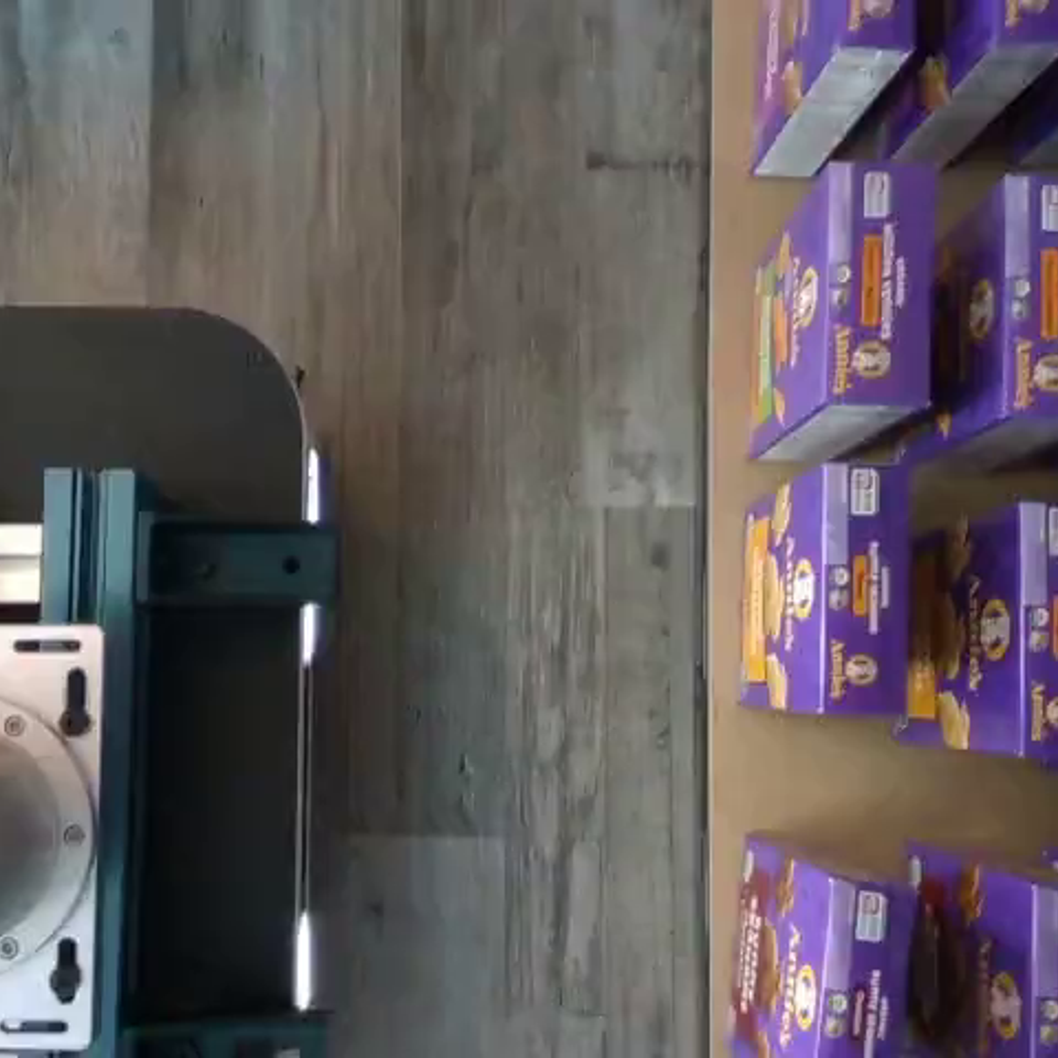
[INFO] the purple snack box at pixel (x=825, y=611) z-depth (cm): 71.9
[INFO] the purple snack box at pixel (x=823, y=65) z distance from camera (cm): 77.8
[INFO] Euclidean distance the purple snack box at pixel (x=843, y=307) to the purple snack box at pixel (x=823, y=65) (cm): 15.6
